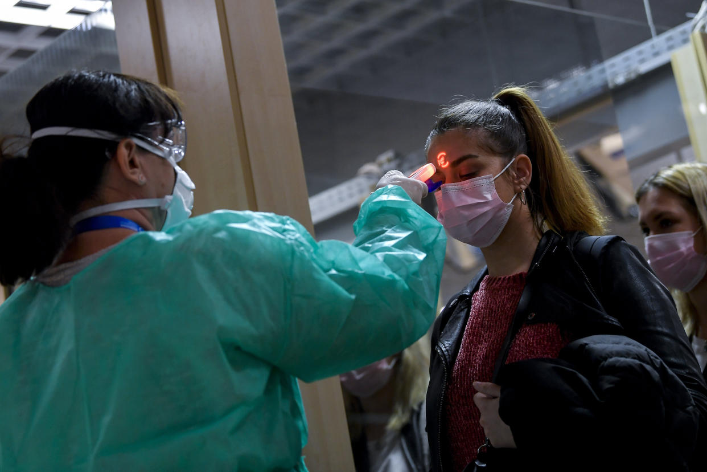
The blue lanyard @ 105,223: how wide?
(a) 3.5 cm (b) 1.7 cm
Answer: b
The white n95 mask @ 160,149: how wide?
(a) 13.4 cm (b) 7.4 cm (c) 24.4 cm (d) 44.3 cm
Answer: a
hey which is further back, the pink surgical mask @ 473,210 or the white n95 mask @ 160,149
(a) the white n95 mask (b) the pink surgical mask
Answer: b
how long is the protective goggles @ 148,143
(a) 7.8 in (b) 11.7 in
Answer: a
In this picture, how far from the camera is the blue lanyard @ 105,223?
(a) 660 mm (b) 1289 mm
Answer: b
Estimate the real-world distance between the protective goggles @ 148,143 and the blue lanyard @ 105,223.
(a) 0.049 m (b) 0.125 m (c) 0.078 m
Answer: b
